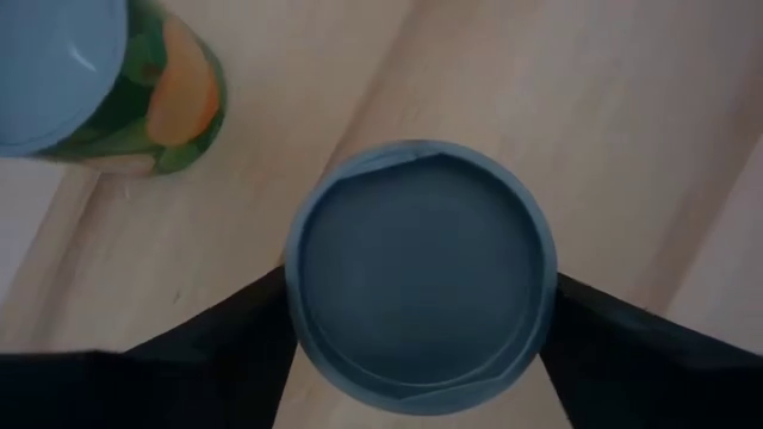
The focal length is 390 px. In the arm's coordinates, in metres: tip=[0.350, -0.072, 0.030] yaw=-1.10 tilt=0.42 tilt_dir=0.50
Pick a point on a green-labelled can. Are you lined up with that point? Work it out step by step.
Green-labelled can: at (113, 82)
Spot straight below the gripper: (419, 286)
Gap right in the picture ≈ -0.078 m
Gap up in the picture ≈ 0.052 m
Picture right, in the arm's axes = (cos(yaw), sin(yaw)) = (cos(-1.10), sin(-1.10)) = (0.454, -0.891)
Picture up, in the arm's axes = (-sin(yaw), cos(yaw)) = (0.891, 0.454)
Move = gap right · picture right + gap up · picture up = -0.078 · (0.454, -0.891) + 0.052 · (0.891, 0.454) = (0.011, 0.093) m
Target = tip + move = (0.350, -0.072) + (0.011, 0.093) = (0.361, 0.021) m
Length of the move = √(0.011² + 0.093²) = 0.094 m
Lined up (within 0.02 m)? 0.094 ≥ 0.02, so no
